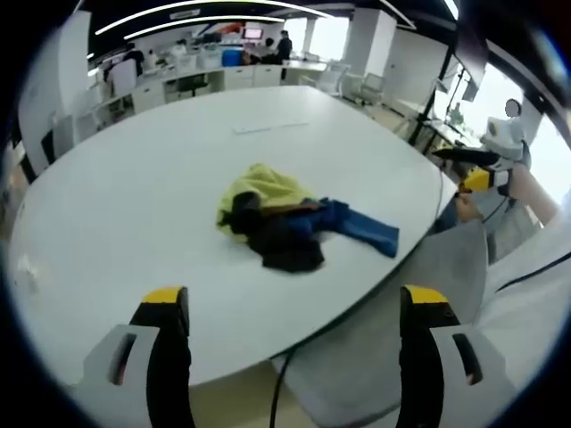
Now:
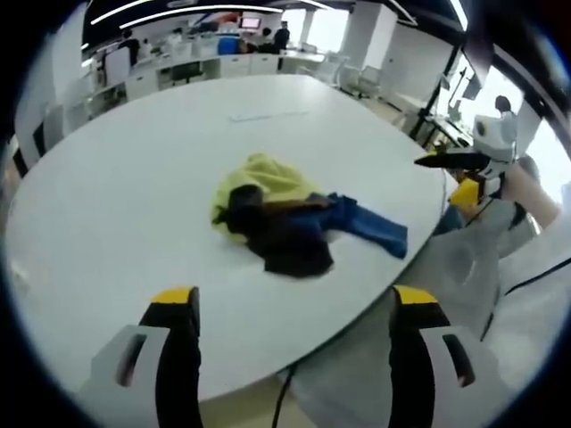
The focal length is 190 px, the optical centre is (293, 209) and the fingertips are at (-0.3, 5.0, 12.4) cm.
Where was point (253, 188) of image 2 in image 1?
[251, 194]
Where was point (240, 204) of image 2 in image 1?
[240, 208]
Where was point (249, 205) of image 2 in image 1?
[247, 209]
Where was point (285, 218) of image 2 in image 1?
[280, 220]
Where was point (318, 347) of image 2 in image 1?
[310, 335]
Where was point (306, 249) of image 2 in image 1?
[299, 248]
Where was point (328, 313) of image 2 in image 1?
[319, 305]
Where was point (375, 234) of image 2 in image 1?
[366, 235]
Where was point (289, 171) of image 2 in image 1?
[285, 179]
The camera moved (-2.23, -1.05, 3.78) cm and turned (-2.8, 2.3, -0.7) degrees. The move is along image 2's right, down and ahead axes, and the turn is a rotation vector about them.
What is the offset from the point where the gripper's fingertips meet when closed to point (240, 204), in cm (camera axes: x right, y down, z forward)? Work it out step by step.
In image 1: (240, 208)
Lens distortion: small
Without the rotation = (240, 208) rotated by (2.8, -2.3, 0.7) degrees = (232, 198)
Shift in x = 232 - 240 = -8 px, too small to triangulate
Depth by eye ≈ 23.9 cm
Right of the camera = (x - centre x) * depth / focal length = (240 - 293) * 23.9 / 190 = -6.7 cm
Down from the camera = (y - centre y) * depth / focal length = (204 - 209) * 23.9 / 190 = -0.6 cm
From the fingertips = (right, down, depth) - fingertips = (-6.7, -0.6, 23.9) - (-0.3, 5.0, 12.4) = (-6.4, -5.6, 11.5) cm
Between the fingers? no
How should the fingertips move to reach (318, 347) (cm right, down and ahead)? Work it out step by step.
In image 1: (310, 335)
Lens distortion: too large to triangulate
Depth by eye ≈ 21.1 cm
Right of the camera ≈ 3.6 cm
Down from the camera ≈ 19.3 cm
From the fingertips = (right, down, depth) - fingertips = (3.6, 19.3, 21.1) - (-0.3, 5.0, 12.4) = (3.9, 14.3, 8.7) cm
Between the fingers? no
